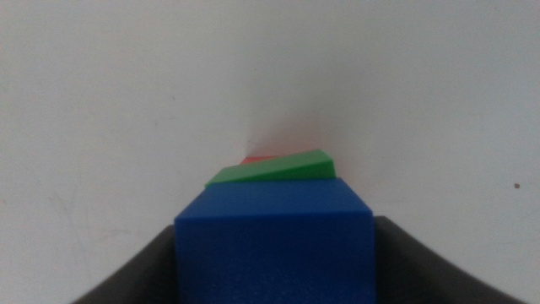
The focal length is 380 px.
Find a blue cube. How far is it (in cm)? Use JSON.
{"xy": [274, 240], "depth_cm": 9.9}
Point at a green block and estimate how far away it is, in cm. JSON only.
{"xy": [308, 165], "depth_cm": 17.5}
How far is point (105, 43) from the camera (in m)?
0.228
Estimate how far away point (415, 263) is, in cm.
8.6
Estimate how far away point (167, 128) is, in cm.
23.1
